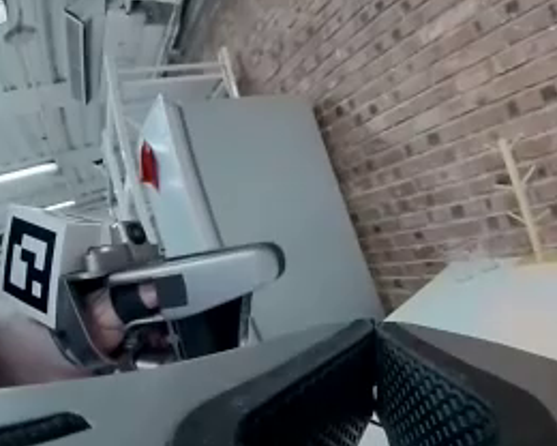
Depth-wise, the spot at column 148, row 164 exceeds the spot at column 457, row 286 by twenty-eight centimetres.
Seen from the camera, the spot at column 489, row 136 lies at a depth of seventy-one centimetres.
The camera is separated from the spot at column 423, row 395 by eight centimetres.
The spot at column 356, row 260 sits one hundred twenty centimetres from the camera.
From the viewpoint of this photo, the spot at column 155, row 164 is one hundred eight centimetres away.
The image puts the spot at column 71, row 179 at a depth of three hundred ninety-five centimetres.
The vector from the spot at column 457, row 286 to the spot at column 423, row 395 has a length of eighty-five centimetres.
